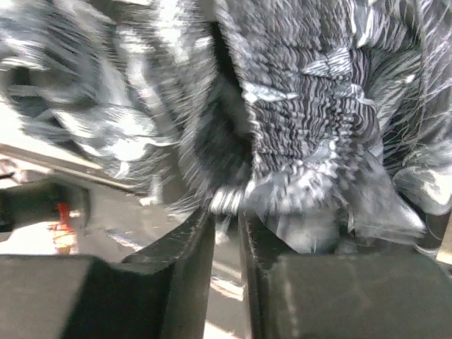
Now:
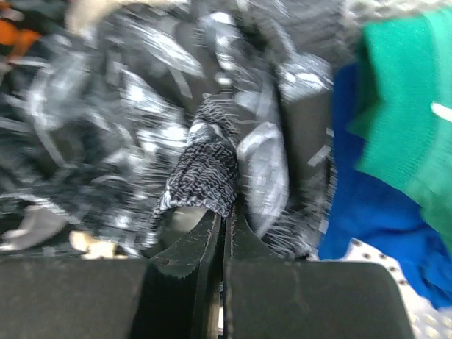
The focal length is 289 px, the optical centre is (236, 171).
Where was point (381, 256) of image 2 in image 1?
out of view
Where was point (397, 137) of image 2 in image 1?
out of view
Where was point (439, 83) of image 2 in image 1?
out of view
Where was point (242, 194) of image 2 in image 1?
moved
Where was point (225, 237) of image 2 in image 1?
on the gripper
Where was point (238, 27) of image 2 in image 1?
out of view
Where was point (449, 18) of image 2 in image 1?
out of view
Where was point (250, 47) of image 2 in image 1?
out of view
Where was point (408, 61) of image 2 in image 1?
out of view
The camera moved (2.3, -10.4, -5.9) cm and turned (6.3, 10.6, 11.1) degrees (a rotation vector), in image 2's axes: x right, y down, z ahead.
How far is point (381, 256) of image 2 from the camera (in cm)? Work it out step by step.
In image 1: out of view, so can't triangulate
Estimated depth: about 22.5 cm
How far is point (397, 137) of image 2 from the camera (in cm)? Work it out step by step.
In image 1: out of view, so can't triangulate
Estimated depth: about 14.3 cm
